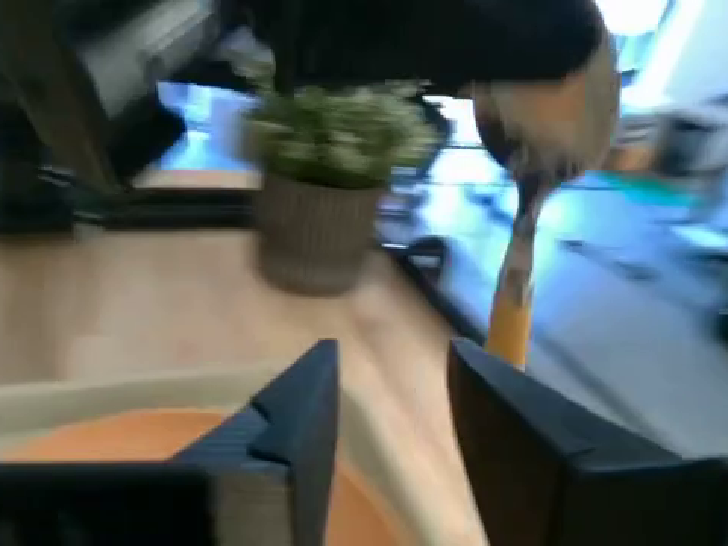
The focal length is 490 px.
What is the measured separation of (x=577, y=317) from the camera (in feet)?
7.878

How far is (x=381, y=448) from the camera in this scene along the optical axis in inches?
12.27

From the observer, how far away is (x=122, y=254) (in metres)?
0.482

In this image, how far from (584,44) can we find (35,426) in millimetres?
338

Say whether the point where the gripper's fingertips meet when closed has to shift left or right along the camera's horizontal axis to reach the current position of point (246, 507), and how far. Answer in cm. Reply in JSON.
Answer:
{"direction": "left", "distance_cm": 1.8}

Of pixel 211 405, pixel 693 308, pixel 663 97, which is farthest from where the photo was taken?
pixel 663 97

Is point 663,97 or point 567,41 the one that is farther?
point 663,97

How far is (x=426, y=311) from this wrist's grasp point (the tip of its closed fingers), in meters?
0.398

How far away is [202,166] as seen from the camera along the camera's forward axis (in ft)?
2.272

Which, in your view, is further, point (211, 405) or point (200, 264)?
point (200, 264)

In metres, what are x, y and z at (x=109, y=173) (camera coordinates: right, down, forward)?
(-0.057, -0.022, 0.108)

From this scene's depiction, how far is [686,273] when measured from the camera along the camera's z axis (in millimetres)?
3132

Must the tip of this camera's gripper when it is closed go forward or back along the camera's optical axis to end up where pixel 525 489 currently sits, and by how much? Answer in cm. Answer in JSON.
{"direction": "back", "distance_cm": 4.0}

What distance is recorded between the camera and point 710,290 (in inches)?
116.92

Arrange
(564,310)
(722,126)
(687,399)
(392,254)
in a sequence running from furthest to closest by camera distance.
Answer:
1. (722,126)
2. (564,310)
3. (687,399)
4. (392,254)

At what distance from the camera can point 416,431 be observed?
0.360 metres

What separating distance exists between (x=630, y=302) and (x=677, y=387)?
0.688 metres

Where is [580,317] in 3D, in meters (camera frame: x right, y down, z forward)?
(1.044, 0.216, 2.408)

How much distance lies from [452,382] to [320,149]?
333mm

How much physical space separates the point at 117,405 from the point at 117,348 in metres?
0.072

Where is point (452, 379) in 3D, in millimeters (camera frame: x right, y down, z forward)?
(18, 21, 99)

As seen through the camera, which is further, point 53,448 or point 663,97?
point 663,97

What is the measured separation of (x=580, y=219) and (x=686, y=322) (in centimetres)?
127.8

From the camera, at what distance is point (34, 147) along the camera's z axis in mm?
452

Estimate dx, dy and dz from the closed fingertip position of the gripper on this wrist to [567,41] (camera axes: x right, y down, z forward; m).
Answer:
(0.045, -0.079, 0.019)

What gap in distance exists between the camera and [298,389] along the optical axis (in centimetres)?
7.9

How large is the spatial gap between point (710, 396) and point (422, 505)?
7.479ft
